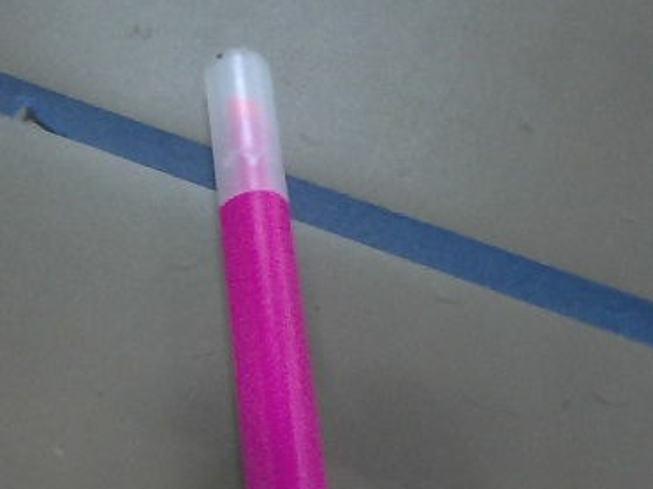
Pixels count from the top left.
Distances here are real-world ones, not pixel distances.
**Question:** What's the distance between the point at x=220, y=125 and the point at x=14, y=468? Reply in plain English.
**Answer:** Close to 8.6 centimetres.

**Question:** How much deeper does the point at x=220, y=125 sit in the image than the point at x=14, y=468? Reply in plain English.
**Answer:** Looks like 2.5 centimetres.

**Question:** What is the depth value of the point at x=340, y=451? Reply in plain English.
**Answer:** 16.8 centimetres from the camera.

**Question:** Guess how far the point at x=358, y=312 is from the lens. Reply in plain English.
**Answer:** I'd estimate 17.9 centimetres.

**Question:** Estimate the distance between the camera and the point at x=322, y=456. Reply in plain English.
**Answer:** Depth: 16.7 centimetres.

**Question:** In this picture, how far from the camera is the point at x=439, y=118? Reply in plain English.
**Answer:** Approximately 19.8 centimetres.

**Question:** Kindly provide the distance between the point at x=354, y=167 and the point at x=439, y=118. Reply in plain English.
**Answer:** I'd say 2.5 centimetres.

